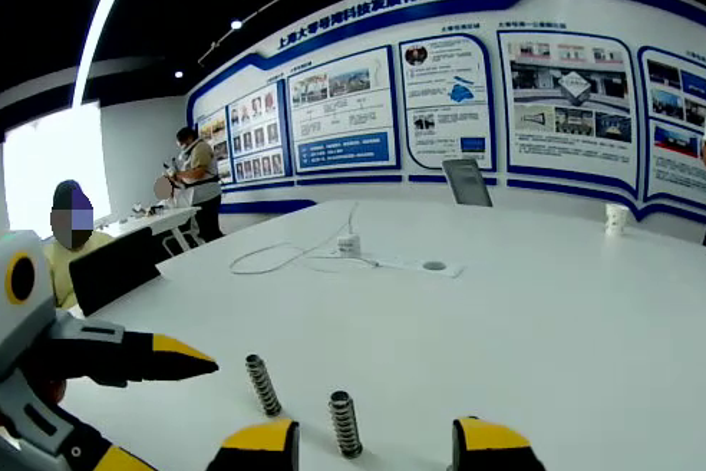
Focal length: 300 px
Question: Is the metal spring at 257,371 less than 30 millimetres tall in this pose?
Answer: no

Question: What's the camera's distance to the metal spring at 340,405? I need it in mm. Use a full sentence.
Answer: The distance from the camera to the metal spring at 340,405 comes out to 169 millimetres.

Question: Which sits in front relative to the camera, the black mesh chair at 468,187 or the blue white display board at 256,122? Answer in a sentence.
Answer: Looking at the black mesh chair at 468,187 and the blue white display board at 256,122, what sits nearer the lens is the black mesh chair.

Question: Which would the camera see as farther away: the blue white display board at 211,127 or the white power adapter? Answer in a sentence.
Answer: Between the white power adapter and the blue white display board at 211,127, the one that lies farther from the camera is the blue white display board.

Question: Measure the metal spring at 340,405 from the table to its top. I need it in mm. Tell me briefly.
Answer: The metal spring at 340,405 rises 55 millimetres from the table.

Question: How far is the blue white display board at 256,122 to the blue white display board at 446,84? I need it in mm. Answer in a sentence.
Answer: A straight line from the blue white display board at 256,122 to the blue white display board at 446,84 would be 2200 millimetres long.

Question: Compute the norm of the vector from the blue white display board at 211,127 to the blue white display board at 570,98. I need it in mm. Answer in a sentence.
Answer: The actual distance between the blue white display board at 211,127 and the blue white display board at 570,98 is close to 4168 millimetres.

